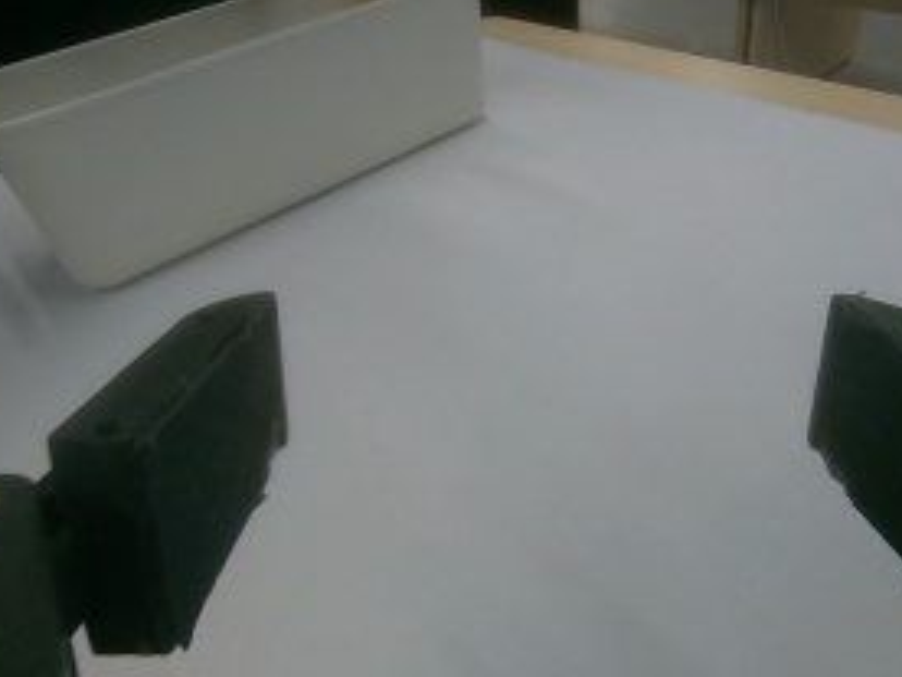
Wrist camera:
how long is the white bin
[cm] approx. 25.5cm
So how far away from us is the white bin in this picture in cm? approx. 34.8cm
